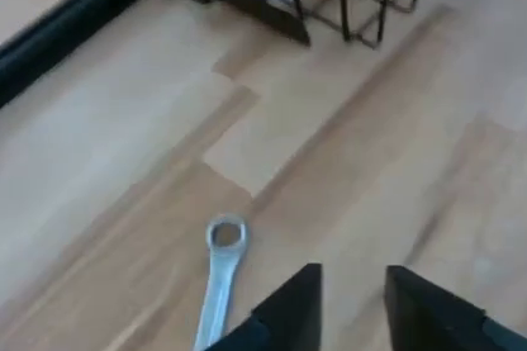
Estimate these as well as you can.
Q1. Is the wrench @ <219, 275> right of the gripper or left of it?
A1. left

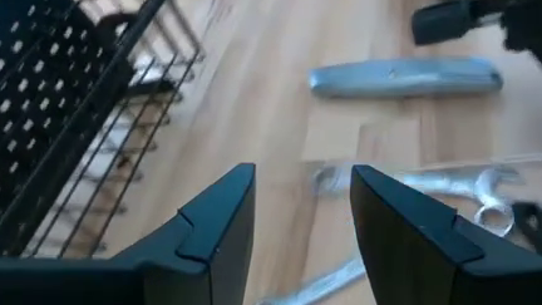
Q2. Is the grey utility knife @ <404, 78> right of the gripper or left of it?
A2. right

